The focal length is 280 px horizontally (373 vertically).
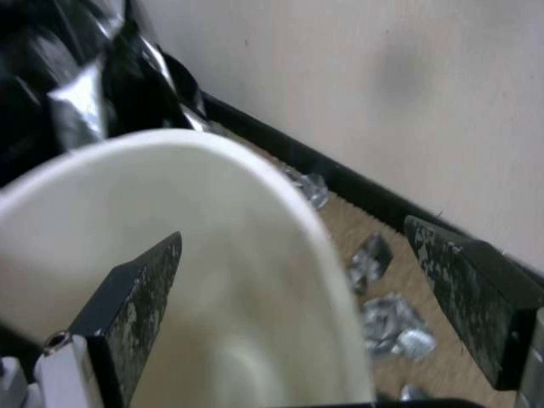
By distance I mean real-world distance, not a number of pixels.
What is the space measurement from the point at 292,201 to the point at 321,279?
0.123 ft

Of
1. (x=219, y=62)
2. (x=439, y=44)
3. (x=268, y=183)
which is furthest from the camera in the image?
(x=219, y=62)

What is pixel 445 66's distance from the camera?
27.1cm

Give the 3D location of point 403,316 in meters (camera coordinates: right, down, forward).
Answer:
(0.177, 0.112, 0.371)

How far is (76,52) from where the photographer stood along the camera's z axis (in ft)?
1.47

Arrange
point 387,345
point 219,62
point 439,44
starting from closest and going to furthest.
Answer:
point 439,44, point 387,345, point 219,62

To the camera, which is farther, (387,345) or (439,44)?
(387,345)

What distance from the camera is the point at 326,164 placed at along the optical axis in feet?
1.50

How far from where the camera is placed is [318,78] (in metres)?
0.38

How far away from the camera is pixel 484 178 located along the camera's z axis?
308 millimetres

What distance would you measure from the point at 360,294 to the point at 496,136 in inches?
8.33

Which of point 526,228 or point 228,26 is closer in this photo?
point 526,228

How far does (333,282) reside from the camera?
0.14m

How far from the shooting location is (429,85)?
290 millimetres

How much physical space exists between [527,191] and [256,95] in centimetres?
37.5

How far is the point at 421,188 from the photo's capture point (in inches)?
14.50

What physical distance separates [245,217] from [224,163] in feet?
0.11

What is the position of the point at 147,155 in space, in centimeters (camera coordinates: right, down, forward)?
(-8.6, -2.6, 18.8)

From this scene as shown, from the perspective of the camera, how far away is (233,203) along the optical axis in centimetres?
19.6

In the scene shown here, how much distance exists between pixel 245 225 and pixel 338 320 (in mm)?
91

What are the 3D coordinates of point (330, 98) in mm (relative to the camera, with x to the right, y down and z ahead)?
(80, -112, 382)

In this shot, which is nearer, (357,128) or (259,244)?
(259,244)

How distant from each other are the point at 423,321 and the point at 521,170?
0.575 feet
